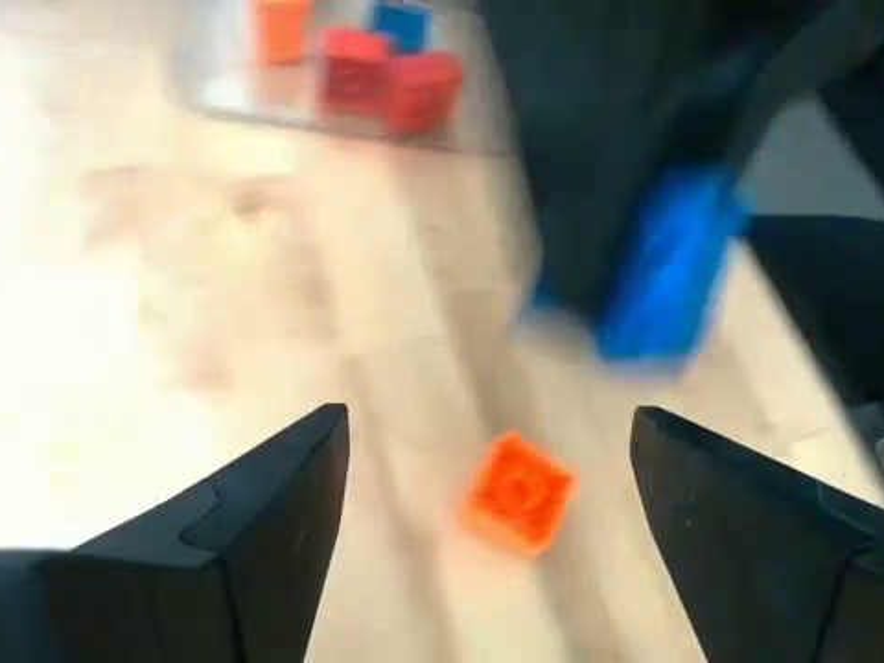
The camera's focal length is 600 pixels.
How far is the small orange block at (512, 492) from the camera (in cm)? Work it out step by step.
Physical span ≈ 3.5 cm
Edge pixels: (475, 473), (564, 518)
Apparent span = √((564 − 475)² + (518 − 473)²) = 100 px
Depth = focal length × physical span ÷ apparent span = 600 × 3.5 ÷ 100 = 21.0 cm
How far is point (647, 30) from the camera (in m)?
0.091
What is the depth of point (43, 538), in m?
0.190
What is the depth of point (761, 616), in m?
0.071
